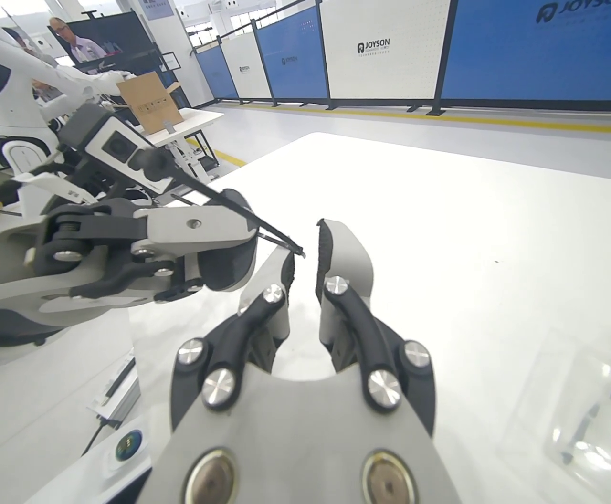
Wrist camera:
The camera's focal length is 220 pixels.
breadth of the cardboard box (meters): 0.2
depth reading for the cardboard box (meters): 1.2
